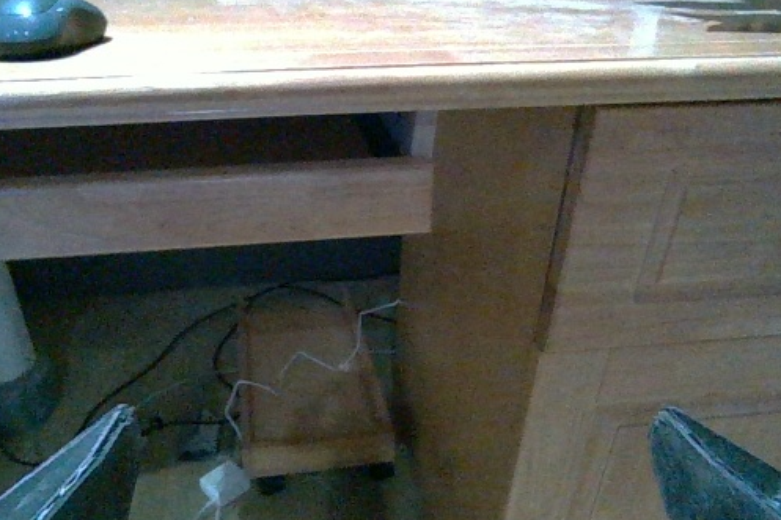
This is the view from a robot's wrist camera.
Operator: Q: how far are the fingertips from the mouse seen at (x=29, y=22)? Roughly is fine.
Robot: 37cm.
